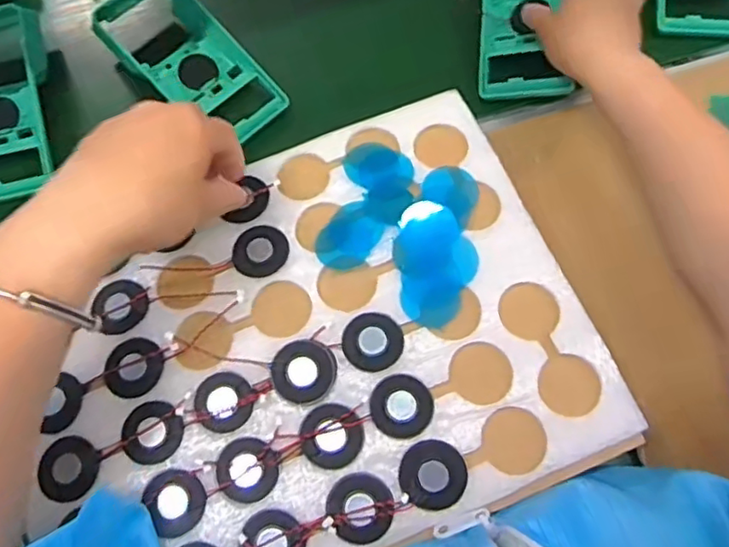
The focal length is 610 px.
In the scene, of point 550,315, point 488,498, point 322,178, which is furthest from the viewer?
point 322,178

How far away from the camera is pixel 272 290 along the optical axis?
363 millimetres

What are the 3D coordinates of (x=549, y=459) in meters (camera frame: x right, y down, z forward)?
(0.098, 0.098, 0.323)

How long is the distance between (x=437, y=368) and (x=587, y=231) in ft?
0.700

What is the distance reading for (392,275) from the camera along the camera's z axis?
1.193ft

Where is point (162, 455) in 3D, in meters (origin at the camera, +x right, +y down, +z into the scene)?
(-0.110, 0.099, 0.333)

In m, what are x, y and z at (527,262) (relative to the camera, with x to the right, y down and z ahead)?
(0.096, -0.006, 0.362)

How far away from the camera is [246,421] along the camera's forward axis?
336mm

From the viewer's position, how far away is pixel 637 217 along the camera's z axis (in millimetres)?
466

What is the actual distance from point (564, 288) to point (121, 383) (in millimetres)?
260

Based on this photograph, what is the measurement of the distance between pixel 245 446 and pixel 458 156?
219 millimetres

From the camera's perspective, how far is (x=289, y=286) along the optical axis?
1.193 feet

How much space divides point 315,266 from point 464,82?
10.82 inches

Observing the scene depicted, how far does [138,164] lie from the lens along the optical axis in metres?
0.274

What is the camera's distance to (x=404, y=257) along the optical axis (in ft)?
1.201

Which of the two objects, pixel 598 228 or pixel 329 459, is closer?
pixel 329 459

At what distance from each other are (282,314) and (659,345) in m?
0.277

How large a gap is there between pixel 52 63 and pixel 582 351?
540mm

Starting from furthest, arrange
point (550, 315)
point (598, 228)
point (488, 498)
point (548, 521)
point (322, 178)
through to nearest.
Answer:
point (598, 228) → point (322, 178) → point (550, 315) → point (488, 498) → point (548, 521)

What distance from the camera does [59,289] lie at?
25.0 cm

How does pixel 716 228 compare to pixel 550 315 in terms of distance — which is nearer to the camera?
pixel 550 315

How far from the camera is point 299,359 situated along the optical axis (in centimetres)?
33.8

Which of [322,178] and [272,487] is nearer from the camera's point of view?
[272,487]
